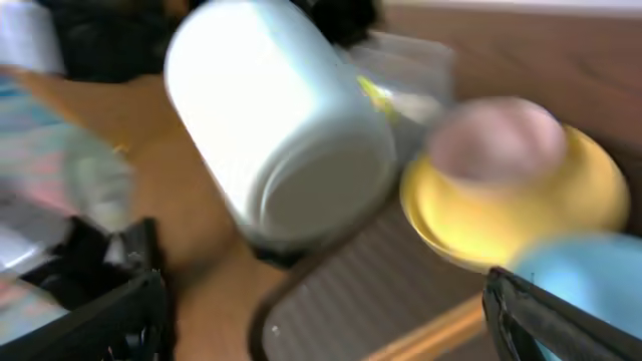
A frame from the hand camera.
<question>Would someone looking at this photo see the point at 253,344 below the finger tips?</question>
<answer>Yes</answer>
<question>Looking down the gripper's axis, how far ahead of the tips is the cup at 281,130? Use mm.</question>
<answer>About 28 millimetres</answer>
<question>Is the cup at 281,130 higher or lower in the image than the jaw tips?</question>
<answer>Higher</answer>
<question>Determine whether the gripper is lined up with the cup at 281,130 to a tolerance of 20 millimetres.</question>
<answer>No</answer>
